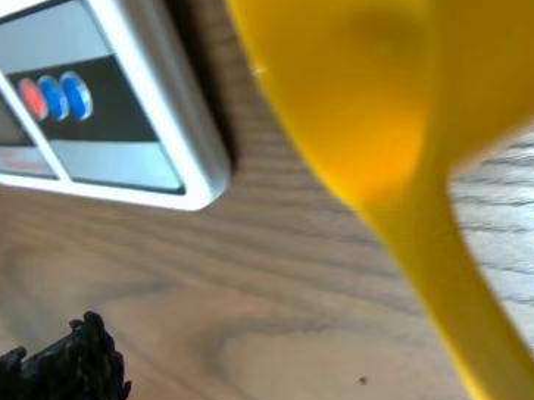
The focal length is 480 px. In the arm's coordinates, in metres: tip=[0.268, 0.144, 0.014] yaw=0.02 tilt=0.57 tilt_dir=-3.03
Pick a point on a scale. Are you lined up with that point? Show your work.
Scale: pixel (25, 24)
Where the gripper would land: (404, 269)
Error right in the picture ≈ -0.101 m
Error up in the picture ≈ 0.053 m
Picture right, in the arm's axes = (cos(yaw), sin(yaw)) = (cos(0.02), sin(0.02)) = (1.000, 0.020)
Picture up, in the arm's axes = (-sin(yaw), cos(yaw)) = (-0.020, 1.000)
Move = error right · picture right + error up · picture up = -0.101 · (1.000, 0.020) + 0.053 · (-0.020, 1.000) = (-0.102, 0.051) m
New position = tip + move = (0.268, 0.144) + (-0.102, 0.051) = (0.166, 0.195) m
Distance to move = √((-0.102)² + 0.051²) = 0.114 m
Lined up (within 0.02 m)? 0.114 ≥ 0.02, so no
